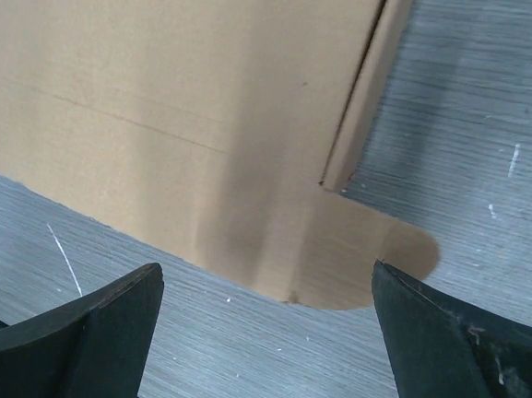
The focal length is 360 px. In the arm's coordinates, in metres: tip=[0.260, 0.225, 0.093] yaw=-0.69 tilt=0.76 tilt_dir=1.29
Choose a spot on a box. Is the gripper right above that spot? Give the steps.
Box: pixel (198, 124)
Going straight down, the gripper lands at: (277, 258)
Offset right in the image ≈ -0.036 m
Offset up in the image ≈ 0.060 m
Image right, in the arm's axes = (cos(yaw), sin(yaw)) = (cos(-0.69), sin(-0.69)) = (0.771, -0.637)
Image up, in the arm's axes = (-sin(yaw), cos(yaw)) = (0.637, 0.771)
Move = offset right * image right + offset up * image up = -0.036 * (0.771, -0.637) + 0.060 * (0.637, 0.771) = (0.010, 0.069) m
New position = tip + move = (0.260, 0.225) + (0.010, 0.069) = (0.270, 0.294) m
Length of the move = sqrt(0.010^2 + 0.069^2) = 0.070 m
Lined up (within 0.02 m)? 0.070 >= 0.02, so no
